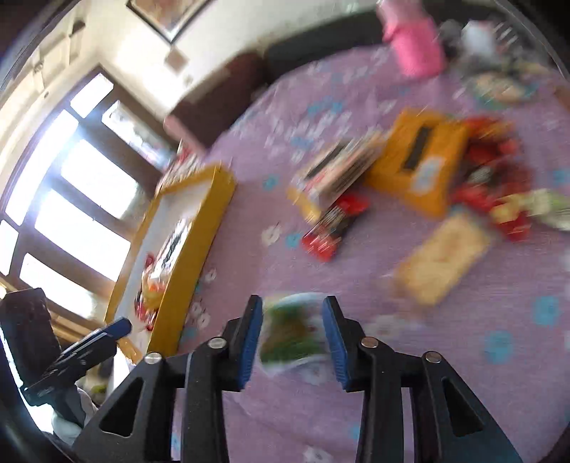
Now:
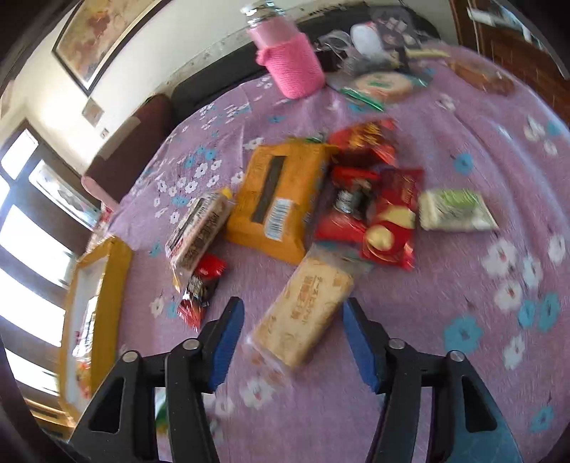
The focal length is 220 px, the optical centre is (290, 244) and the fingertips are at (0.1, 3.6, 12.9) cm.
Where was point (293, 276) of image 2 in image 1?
[438, 228]
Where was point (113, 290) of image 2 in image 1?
[212, 215]
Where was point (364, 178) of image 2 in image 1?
[493, 163]
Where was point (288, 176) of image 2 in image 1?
[437, 142]
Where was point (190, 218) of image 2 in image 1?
[331, 156]
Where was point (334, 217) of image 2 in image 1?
[471, 187]
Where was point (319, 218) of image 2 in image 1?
[458, 185]
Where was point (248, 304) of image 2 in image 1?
[387, 245]
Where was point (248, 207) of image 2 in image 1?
[398, 158]
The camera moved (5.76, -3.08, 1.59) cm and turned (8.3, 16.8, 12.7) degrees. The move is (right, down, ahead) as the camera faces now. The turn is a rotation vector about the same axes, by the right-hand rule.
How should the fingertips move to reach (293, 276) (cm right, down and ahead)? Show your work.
Same point in image 1: (438, 228)
Lens distortion: too large to triangulate
Estimated depth ≈ 12.9 cm
Right of the camera = (x - centre x) * depth / focal length = (293 - 290) * 12.9 / 220 = 0.2 cm
Down from the camera = (y - centre y) * depth / focal length = (276 - 244) * 12.9 / 220 = 1.9 cm
From the fingertips = (right, down, depth) - fingertips = (0.2, 1.9, 12.9) - (0.1, 3.6, 12.9) = (0.1, -1.7, 0.0) cm
Between the fingers? maybe
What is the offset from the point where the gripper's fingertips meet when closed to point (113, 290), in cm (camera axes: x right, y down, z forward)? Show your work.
Same point in image 1: (212, 215)
Lens distortion: too large to triangulate
Estimated depth ≈ 22.1 cm
Right of the camera ≈ -24.0 cm
Down from the camera ≈ 6.1 cm
From the fingertips = (right, down, depth) - fingertips = (-24.0, 6.1, 22.1) - (0.1, 3.6, 12.9) = (-24.1, 2.5, 9.2) cm
Between the fingers? no
